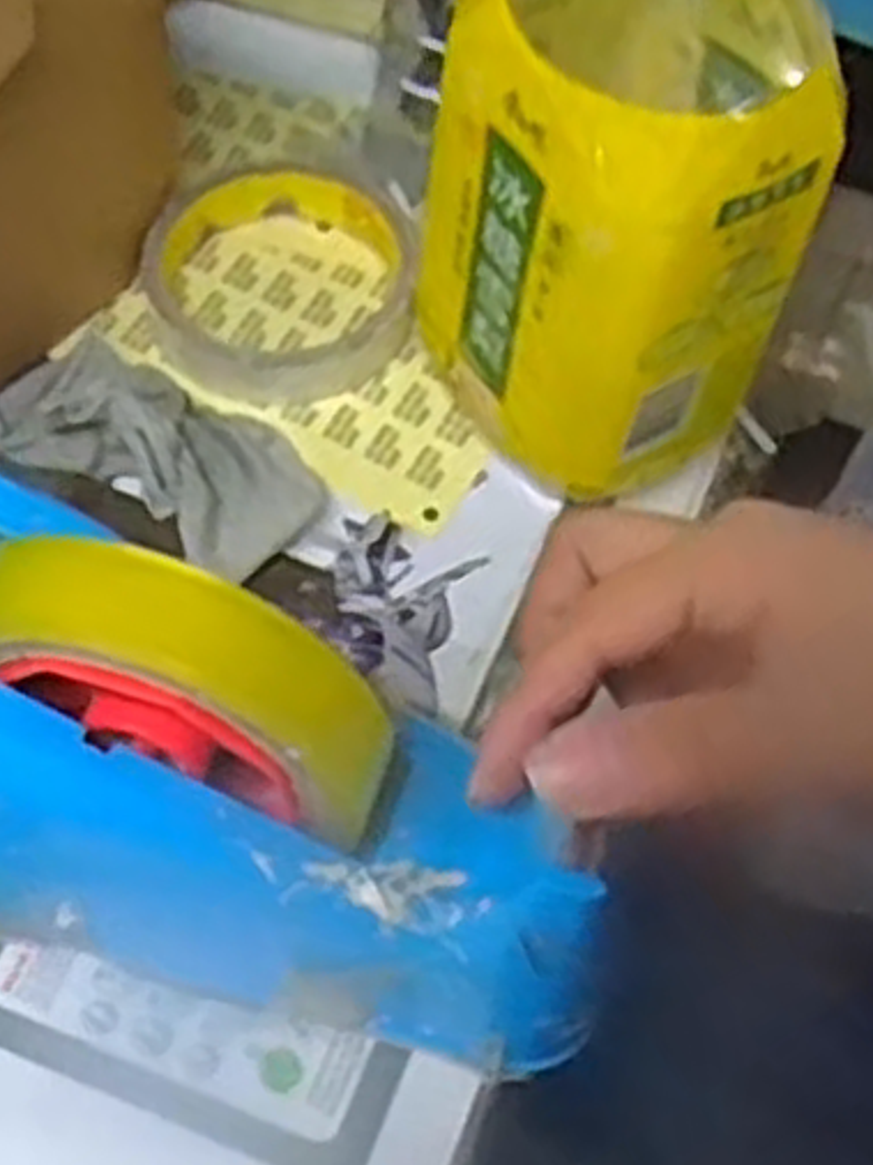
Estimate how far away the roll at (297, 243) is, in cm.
48.8
